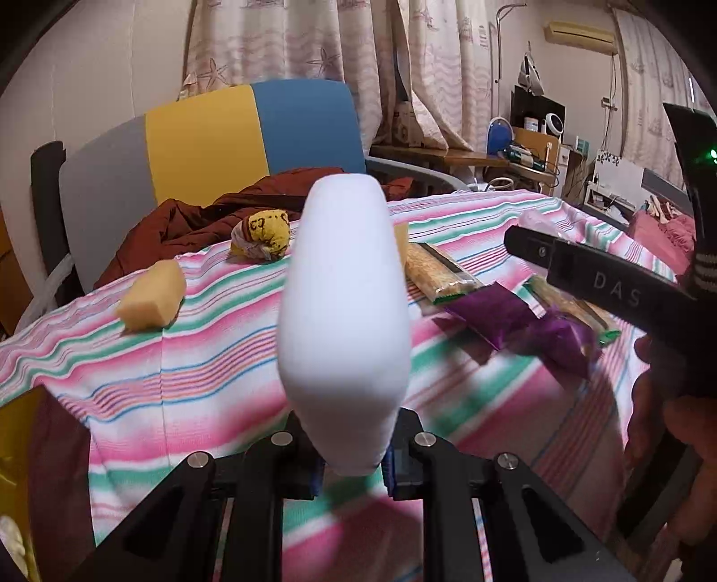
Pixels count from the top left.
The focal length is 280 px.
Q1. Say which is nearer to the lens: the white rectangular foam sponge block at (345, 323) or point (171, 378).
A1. white rectangular foam sponge block at (345, 323)

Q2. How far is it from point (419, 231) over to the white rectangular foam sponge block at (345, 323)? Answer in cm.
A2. 32.8

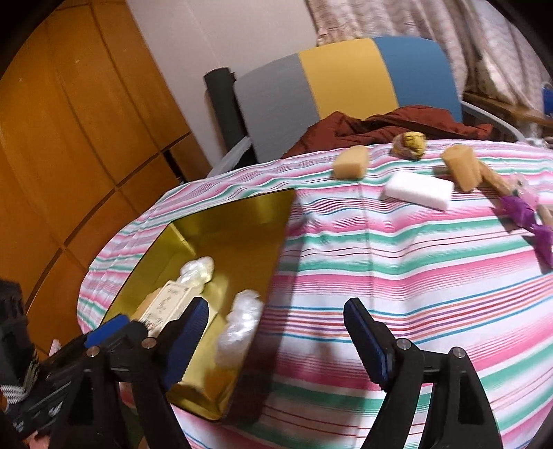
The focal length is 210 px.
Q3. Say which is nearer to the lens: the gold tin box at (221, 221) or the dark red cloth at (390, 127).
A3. gold tin box

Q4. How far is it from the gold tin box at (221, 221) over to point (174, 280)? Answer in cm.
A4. 13.0

